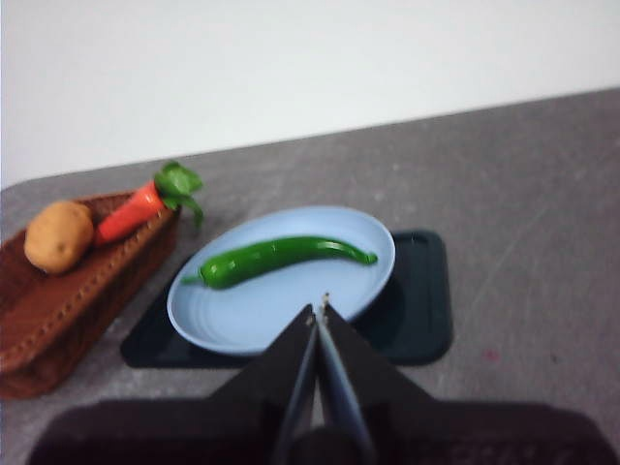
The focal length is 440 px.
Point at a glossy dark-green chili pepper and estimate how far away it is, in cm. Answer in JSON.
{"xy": [276, 259], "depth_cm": 40.6}
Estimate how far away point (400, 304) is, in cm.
34.5
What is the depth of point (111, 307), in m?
0.403
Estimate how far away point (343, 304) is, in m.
0.354
